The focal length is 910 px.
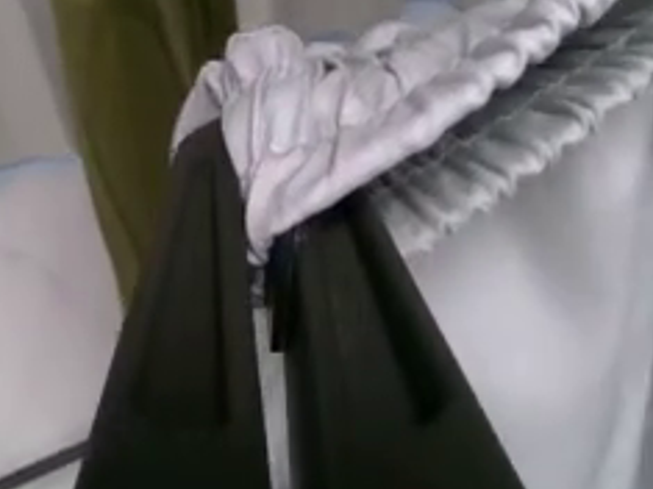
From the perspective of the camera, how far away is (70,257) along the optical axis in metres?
1.332

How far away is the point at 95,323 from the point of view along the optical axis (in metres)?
1.264

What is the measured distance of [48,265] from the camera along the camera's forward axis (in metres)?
1.321

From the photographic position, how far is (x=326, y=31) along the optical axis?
158.8 cm

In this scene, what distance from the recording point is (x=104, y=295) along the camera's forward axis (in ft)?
4.226

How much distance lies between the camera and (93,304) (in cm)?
128.3

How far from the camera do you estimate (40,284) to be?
1.301 meters

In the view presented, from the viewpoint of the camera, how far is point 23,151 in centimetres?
142.2
